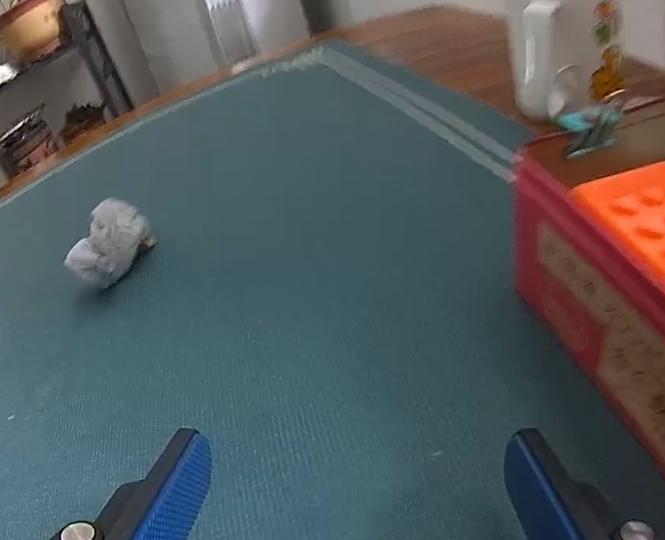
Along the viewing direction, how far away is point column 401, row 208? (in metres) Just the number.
0.283
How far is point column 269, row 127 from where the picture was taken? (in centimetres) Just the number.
45.4
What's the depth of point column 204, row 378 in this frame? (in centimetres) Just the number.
21.8
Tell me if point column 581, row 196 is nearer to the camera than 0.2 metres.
yes
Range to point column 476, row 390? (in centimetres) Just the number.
17.4
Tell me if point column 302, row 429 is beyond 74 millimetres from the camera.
yes
